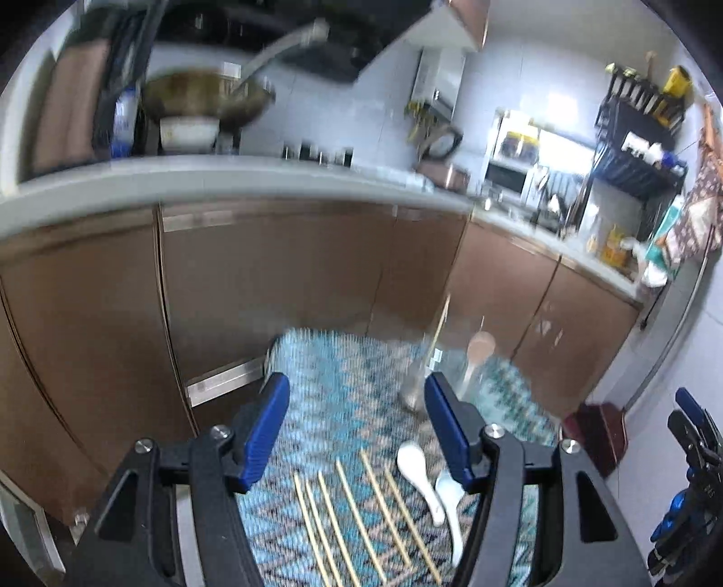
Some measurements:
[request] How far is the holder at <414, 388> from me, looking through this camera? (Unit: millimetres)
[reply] approx. 451 millimetres
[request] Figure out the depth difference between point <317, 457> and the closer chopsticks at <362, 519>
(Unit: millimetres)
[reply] approx. 75 millimetres
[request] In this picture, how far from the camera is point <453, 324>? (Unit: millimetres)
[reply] approx. 1309 millimetres
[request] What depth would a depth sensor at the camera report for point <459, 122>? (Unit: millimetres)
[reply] approx. 1449 millimetres
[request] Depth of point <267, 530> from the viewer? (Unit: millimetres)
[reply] approx. 233 millimetres
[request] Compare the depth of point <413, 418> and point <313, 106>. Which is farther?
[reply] point <313, 106>
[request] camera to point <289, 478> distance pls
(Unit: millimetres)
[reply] approx. 308 millimetres
